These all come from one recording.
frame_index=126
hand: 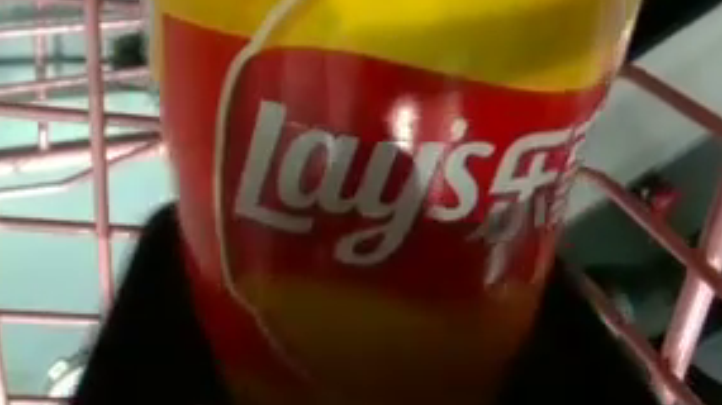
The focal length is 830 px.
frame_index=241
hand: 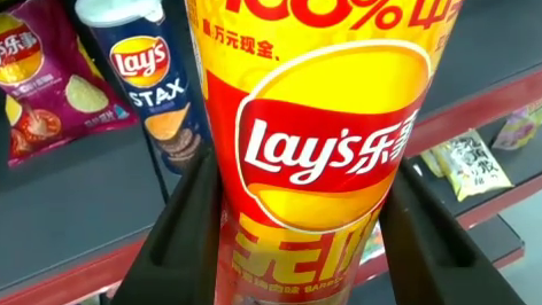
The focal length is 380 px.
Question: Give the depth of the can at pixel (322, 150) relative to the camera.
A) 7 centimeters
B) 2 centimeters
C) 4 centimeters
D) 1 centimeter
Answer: A

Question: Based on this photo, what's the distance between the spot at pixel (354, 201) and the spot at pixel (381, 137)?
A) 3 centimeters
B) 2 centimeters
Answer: B

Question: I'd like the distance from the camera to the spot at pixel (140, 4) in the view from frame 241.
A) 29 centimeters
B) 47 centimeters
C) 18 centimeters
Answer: A

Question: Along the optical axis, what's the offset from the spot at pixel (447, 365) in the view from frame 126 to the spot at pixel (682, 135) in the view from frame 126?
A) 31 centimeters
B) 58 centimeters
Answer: B

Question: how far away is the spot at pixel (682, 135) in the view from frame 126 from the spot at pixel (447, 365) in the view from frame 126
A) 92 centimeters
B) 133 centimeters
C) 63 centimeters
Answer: C

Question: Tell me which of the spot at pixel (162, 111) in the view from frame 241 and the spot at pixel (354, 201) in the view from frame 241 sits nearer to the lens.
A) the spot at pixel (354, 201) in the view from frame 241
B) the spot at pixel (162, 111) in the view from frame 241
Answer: A

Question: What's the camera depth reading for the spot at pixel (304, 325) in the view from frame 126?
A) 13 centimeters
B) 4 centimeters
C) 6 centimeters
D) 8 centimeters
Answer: D

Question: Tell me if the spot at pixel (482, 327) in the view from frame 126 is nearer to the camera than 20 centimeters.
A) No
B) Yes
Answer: B

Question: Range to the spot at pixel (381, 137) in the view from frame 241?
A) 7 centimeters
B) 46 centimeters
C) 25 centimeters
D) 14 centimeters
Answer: A

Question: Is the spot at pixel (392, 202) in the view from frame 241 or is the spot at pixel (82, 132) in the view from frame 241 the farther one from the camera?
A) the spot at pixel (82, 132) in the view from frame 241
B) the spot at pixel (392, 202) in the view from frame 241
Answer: A

